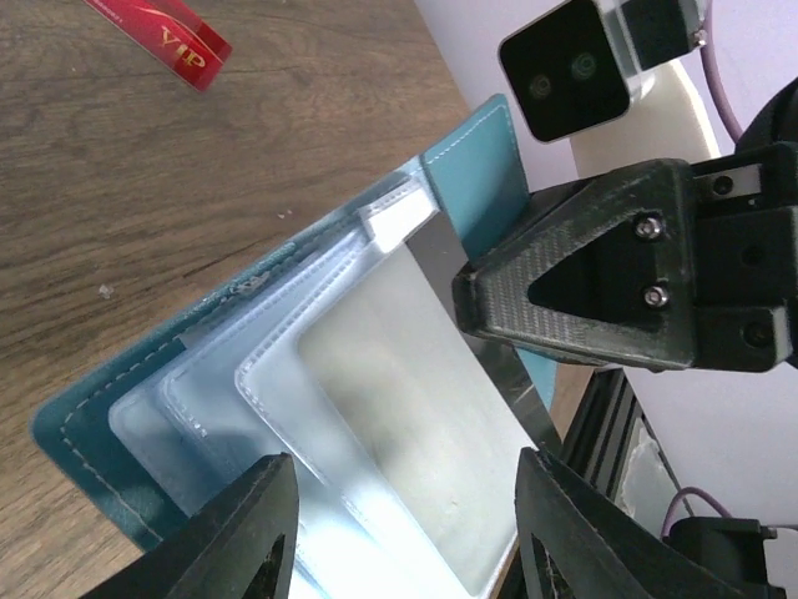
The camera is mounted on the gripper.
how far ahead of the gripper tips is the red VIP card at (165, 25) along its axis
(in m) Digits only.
0.266

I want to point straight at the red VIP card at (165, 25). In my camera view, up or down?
up

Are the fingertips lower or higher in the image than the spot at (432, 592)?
higher

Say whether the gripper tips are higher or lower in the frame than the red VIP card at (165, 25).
lower

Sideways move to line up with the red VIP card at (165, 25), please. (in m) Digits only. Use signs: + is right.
-0.146

